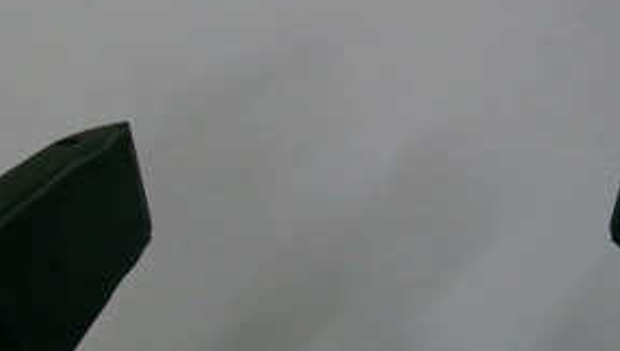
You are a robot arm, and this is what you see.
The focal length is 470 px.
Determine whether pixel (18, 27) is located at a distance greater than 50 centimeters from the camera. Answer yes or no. no
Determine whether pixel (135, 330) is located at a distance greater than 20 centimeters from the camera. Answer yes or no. no
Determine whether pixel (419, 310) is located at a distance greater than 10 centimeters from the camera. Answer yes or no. yes
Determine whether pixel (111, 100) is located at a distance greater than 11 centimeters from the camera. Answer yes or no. yes
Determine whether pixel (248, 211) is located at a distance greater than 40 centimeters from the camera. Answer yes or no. no
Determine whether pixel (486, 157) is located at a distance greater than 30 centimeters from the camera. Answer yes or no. no
